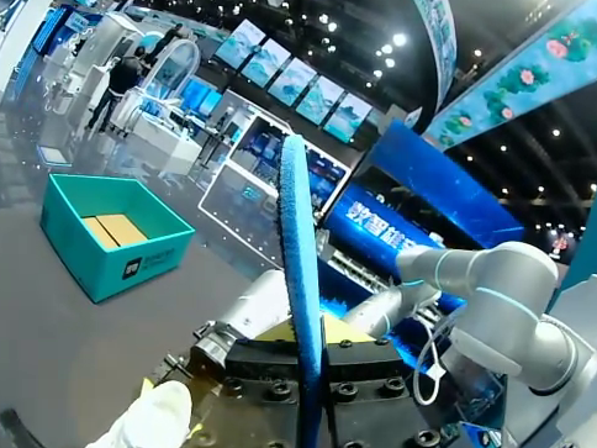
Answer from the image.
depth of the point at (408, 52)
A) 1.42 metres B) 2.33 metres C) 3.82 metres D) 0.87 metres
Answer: C) 3.82 metres
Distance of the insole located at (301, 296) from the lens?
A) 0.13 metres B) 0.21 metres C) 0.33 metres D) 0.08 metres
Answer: D) 0.08 metres
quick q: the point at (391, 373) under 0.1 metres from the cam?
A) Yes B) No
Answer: A) Yes
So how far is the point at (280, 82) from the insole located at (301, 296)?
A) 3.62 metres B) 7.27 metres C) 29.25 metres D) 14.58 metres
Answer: B) 7.27 metres
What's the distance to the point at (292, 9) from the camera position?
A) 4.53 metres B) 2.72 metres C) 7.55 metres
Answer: A) 4.53 metres
